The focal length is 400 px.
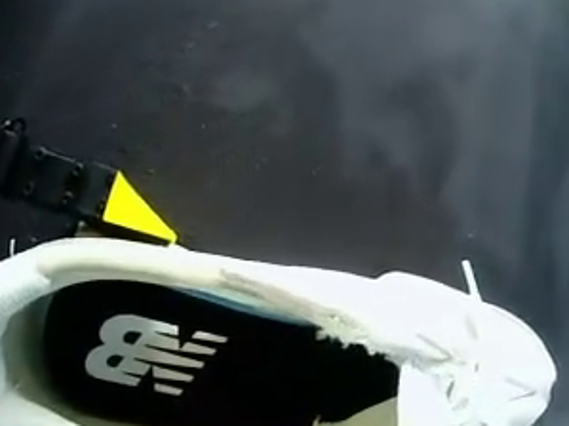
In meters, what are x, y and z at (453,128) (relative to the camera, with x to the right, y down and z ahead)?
(0.105, -0.059, 0.242)

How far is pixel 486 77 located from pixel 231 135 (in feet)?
0.596

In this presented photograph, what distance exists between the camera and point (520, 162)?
252 millimetres

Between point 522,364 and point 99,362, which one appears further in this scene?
point 522,364

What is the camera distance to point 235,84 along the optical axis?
216 millimetres

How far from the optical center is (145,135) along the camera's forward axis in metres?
0.203

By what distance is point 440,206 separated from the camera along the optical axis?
0.234 metres

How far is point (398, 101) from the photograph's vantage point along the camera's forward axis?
0.236 m

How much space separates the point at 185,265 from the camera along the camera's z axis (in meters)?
0.118

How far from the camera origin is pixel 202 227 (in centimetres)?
20.4

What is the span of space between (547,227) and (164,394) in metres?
0.275

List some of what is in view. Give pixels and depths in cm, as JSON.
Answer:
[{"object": "dark insole", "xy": [202, 367], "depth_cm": 16.0}]

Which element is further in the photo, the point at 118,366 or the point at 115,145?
the point at 115,145

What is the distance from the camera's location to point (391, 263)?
0.222m

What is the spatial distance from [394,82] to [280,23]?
8.1 centimetres

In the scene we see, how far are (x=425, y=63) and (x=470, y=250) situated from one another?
0.424ft

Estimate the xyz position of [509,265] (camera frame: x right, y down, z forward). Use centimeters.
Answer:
(15.2, 3.3, 24.0)

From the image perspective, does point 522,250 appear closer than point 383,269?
No
